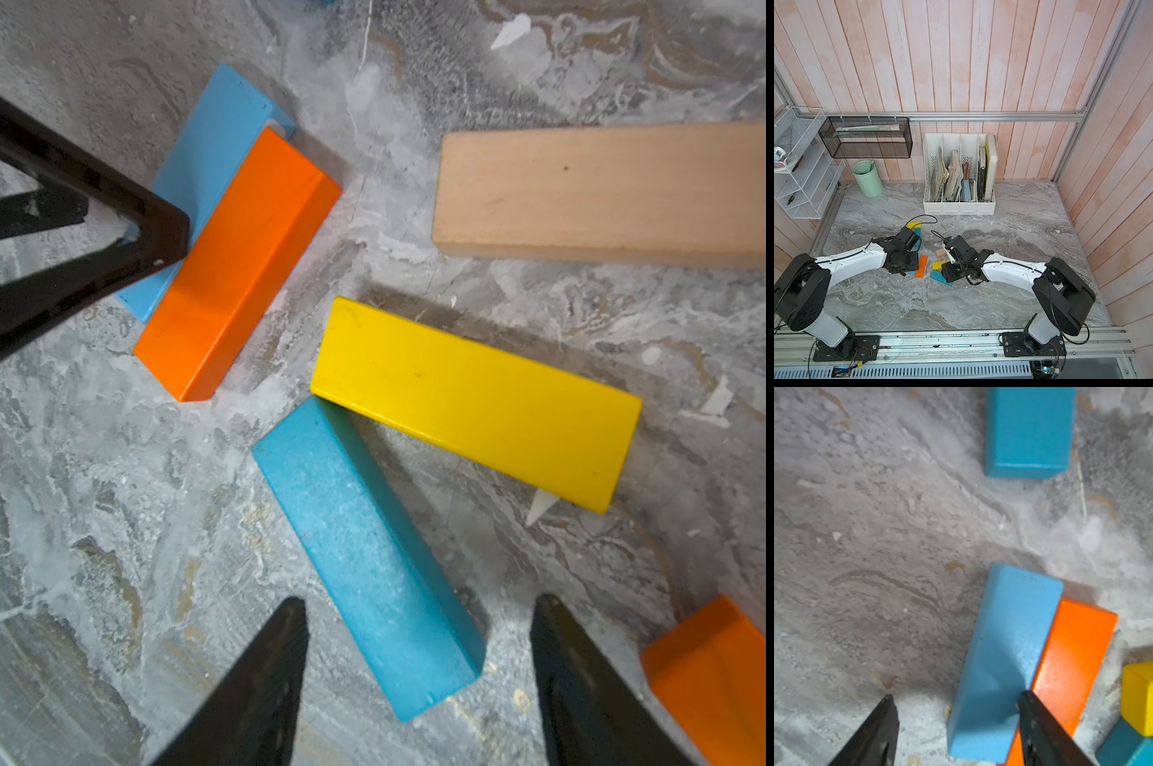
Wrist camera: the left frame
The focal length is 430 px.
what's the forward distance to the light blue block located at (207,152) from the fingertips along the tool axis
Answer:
0.102 m
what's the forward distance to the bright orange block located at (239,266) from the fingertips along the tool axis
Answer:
0.082 m
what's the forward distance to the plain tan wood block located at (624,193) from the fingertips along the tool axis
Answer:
0.056 m
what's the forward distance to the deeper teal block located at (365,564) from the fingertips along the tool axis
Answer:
0.029 m
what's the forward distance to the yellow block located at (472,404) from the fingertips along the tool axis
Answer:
0.042 m
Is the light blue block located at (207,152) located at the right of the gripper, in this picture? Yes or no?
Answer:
no
